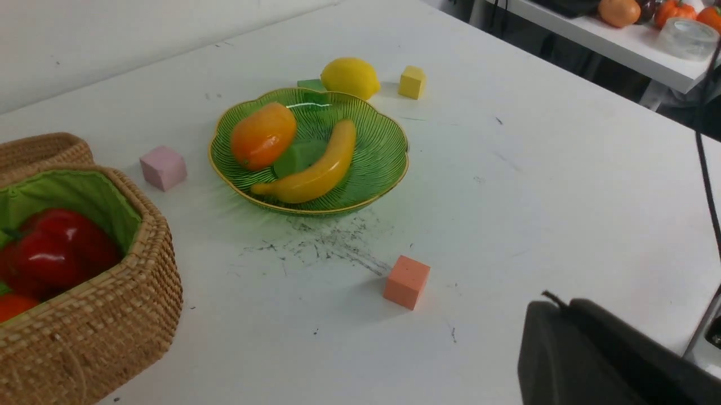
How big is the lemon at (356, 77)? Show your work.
Real size ≈ 8.8 cm
Edge pixels: (324, 69), (379, 84)
Size in pixels = sqrt((379 - 324)^2 + (84 - 69)^2) = 57 px
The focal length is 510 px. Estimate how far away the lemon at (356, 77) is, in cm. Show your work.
Depth = focal length * real size / size in pixels = 510 * 8.8 / 57 = 78.7 cm
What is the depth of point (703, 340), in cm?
52.9
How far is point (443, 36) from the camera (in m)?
1.013
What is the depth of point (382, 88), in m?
0.851
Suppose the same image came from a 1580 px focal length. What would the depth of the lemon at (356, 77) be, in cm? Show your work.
Depth = focal length * real size / size in pixels = 1580 * 8.8 / 57 = 243.9 cm
